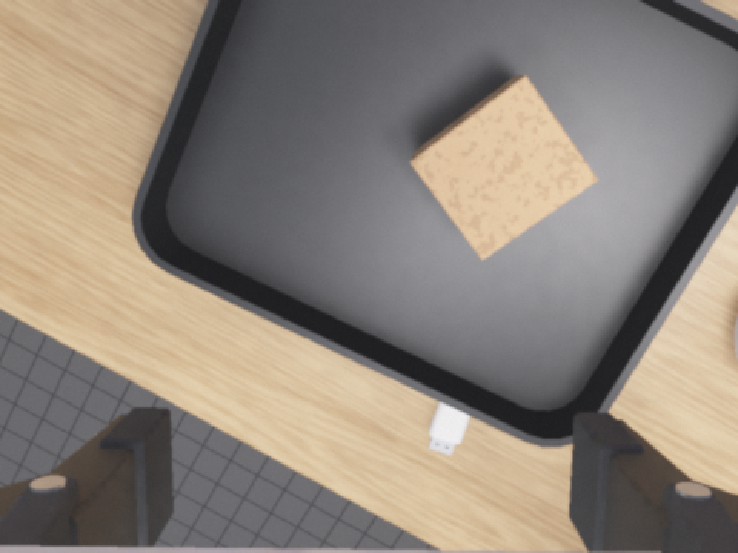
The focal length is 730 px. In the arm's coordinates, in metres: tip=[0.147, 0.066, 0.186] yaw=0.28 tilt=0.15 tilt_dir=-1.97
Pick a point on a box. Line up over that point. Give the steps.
Box: pixel (503, 166)
Going straight down, the gripper lands at: (422, 210)
Gap right in the picture ~ 0.039 m
Gap up in the picture ~ 0.031 m
Picture right, in the arm's axes = (cos(yaw), sin(yaw)) = (cos(0.28), sin(0.28)) = (0.961, 0.276)
Picture up, in the arm's axes = (-sin(yaw), cos(yaw)) = (-0.276, 0.961)
Move = gap right * picture right + gap up * picture up = 0.039 * (0.961, 0.276) + 0.031 * (-0.276, 0.961) = (0.029, 0.041) m
New position = tip + move = (0.147, 0.066) + (0.029, 0.041) = (0.176, 0.107) m
Distance to move = sqrt(0.029**2 + 0.041**2) = 0.050 m
Already lined up (within 0.02 m)? 0.050 >= 0.02, so no
